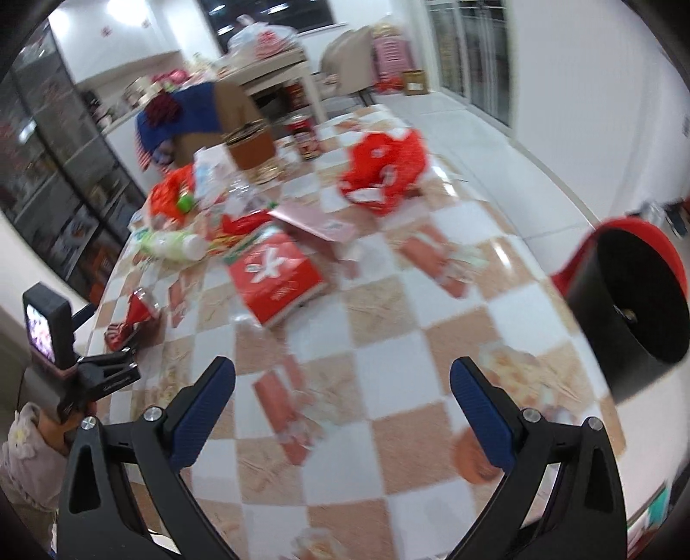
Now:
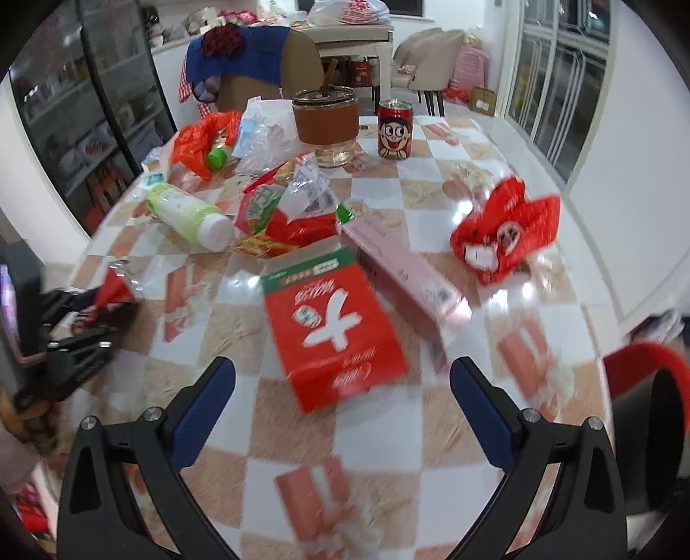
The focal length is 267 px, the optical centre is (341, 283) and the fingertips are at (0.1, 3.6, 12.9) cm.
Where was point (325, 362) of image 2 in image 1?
[265, 288]
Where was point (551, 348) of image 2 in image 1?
[449, 238]
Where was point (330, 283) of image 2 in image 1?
[265, 245]
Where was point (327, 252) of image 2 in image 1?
[262, 229]
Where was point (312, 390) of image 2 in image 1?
[261, 308]
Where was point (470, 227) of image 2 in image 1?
[350, 178]
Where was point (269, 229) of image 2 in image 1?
[223, 228]
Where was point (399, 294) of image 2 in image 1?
[314, 239]
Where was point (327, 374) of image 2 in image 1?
[268, 293]
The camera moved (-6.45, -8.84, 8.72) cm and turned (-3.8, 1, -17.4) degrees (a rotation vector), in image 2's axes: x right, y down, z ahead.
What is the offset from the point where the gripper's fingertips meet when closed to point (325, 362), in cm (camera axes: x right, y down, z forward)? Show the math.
Match in image 1: (265, 288)
Lens distortion: small
Without the rotation = (265, 288) rotated by (3.8, -1, 17.4) degrees = (264, 247)
Disparity in y = 247 - 362 = -115 px
Pixels from centre = 247 - 283 = -36 px
Depth = (focal length · move down - pixels from centre · move ahead) / disparity = (267 · (-8.84) - (-36) · 8.72) / (-115) = (-2360.28 - (-313.92)) / (-115) = -2046.36 / (-115) = 17.8 cm
Right of the camera = (x - centre x) · depth / focal length = (325 - 341) · 17.8 / 267 = -1.1 cm
Down from the camera = (y - centre y) · depth / focal length = (362 - 283) · 17.8 / 267 = 5.3 cm
Offset = (right, down, depth) - fingertips = (-1.1, 5.3, 17.8) - (0.1, 3.6, 12.9) = (-1.2, 1.7, 4.9) cm
If I closed now, would that point be between the fingertips? no
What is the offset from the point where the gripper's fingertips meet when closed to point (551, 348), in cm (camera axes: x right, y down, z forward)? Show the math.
Match in image 1: (449, 238)
Lens distortion: too large to triangulate
Estimated depth ≈ 18.0 cm
Right of the camera ≈ 19.0 cm
Down from the camera ≈ 5.9 cm
Offset = (right, down, depth) - fingertips = (19.0, 5.9, 18.0) - (0.1, 3.6, 12.9) = (18.9, 2.3, 5.1) cm
If I closed now, would that point be between the fingertips? no
